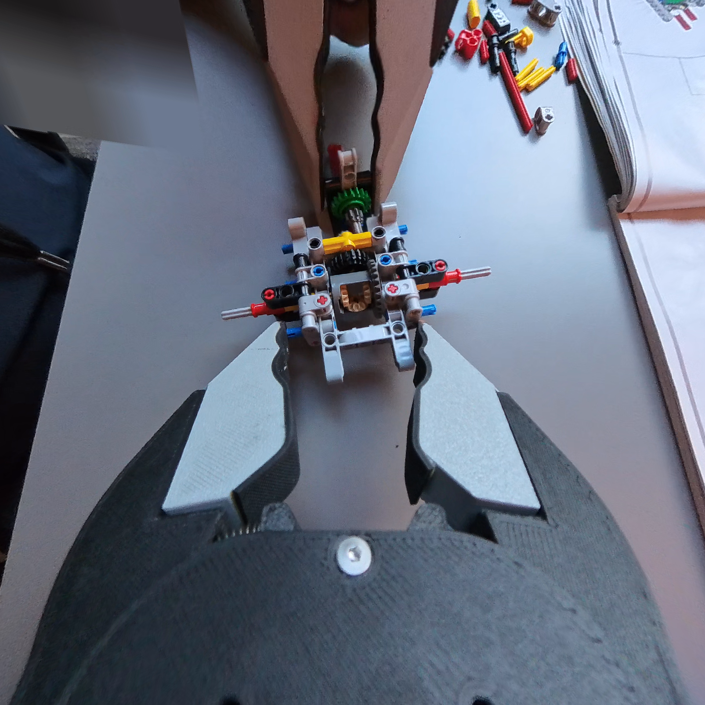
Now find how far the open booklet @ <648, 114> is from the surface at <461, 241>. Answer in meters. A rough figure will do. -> about 0.13 m
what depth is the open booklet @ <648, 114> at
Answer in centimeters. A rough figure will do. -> about 18 cm
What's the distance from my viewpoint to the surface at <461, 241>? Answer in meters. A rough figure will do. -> about 0.18 m
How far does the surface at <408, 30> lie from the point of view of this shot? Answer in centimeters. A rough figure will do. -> about 12 cm
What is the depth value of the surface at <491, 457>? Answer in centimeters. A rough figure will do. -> about 7 cm
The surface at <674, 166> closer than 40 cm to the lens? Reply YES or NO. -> YES
